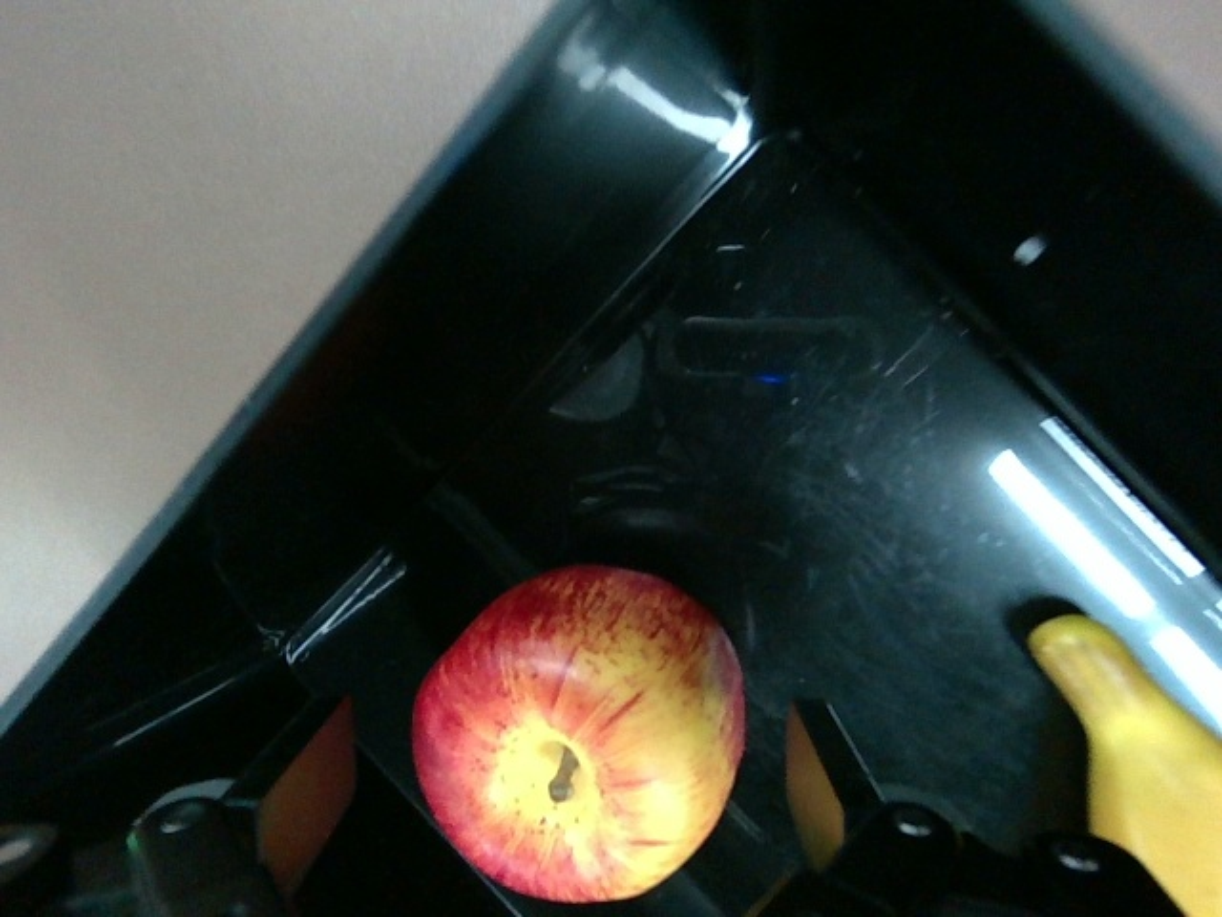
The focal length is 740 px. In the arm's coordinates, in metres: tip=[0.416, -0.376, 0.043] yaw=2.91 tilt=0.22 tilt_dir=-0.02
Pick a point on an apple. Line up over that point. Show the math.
Apple: at (579, 732)
Spot straight below the gripper: (570, 746)
Gap right in the picture ≈ 0.007 m
Gap up in the picture ≈ 0.014 m
Picture right, in the arm's axes = (cos(yaw), sin(yaw)) = (cos(2.91), sin(2.91)) = (-0.973, 0.230)
Picture up, in the arm's axes = (-sin(yaw), cos(yaw)) = (-0.230, -0.973)
Move = gap right × picture right + gap up × picture up = 0.007 × (-0.973, 0.230) + 0.014 × (-0.230, -0.973) = (-0.010, -0.012) m
Goal = tip + move = (0.416, -0.376) + (-0.010, -0.012) = (0.406, -0.388) m
Length of the move = √((-0.010)² + (-0.012)²) = 0.016 m
Lined up before moving (within 0.02 m)? 0.016 < 0.02, so yes
